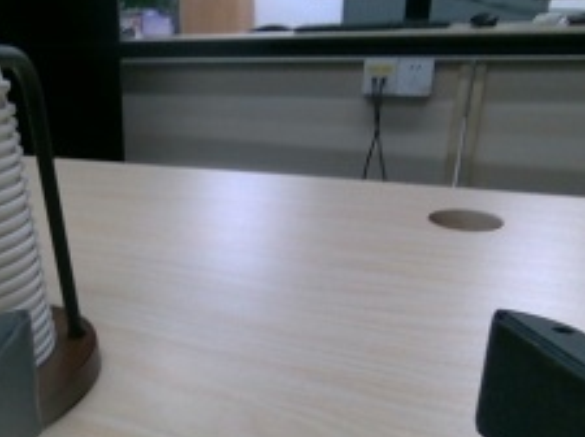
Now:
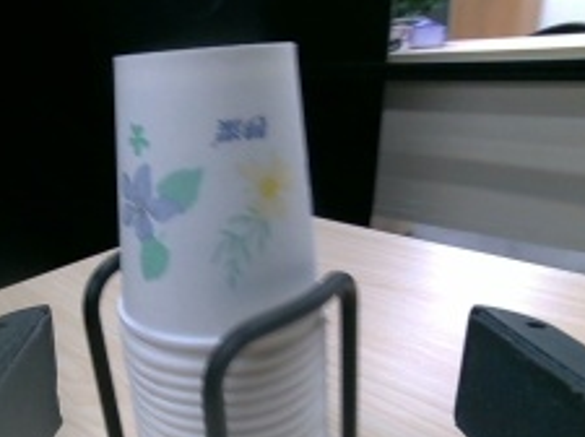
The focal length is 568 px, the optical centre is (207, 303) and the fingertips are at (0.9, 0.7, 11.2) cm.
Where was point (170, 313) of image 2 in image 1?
out of view
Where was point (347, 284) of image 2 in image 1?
[24, 64]
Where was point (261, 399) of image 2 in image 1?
out of view
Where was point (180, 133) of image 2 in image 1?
out of view
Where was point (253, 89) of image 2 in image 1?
out of view
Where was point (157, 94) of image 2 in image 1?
out of view
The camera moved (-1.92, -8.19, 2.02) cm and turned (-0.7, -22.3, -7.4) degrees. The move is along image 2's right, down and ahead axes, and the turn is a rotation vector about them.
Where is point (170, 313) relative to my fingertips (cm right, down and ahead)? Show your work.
Match in image 1: out of view, so can't triangulate
Depth ≈ 16.8 cm
Right of the camera = (x − centre x) × depth / focal length = (170 − 207) × 16.8 / 568 = -1.1 cm
Down from the camera = (y − centre y) × depth / focal length = (313 − 303) × 16.8 / 568 = 0.3 cm
From the fingertips = (right, down, depth) − fingertips = (-1.1, 0.3, 16.8) − (0.9, 0.7, 11.2) = (-2.0, -0.4, 5.6) cm
Between the fingers? no
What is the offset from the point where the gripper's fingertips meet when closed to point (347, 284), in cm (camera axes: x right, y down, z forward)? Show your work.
Match in image 1: (24, 64)
Lens distortion: small
With the camera's turn undone = (24, 64) rotated by (0.7, 22.3, 7.4) degrees = (282, 58)
Shift in y = 58 − 284 = -226 px
Pixels from centre = 58 − 303 = -245 px
Depth = (focal length × move down − pixels from centre × move ahead) / shift = (568 × (-8.19) − (-245) × 2.02) / (-226) = (-4651.92 − (-494.9)) / (-226) = -4157.02 / (-226) = 18.4 cm
Right of the camera = (x − centre x) × depth / focal length = (347 − 207) × 18.4 / 568 = 4.5 cm
Down from the camera = (y − centre y) × depth / focal length = (284 − 303) × 18.4 / 568 = -0.6 cm
From the fingertips = (right, down, depth) − fingertips = (4.5, -0.6, 18.4) − (0.9, 0.7, 11.2) = (3.6, -1.3, 7.2) cm
Between the fingers? no
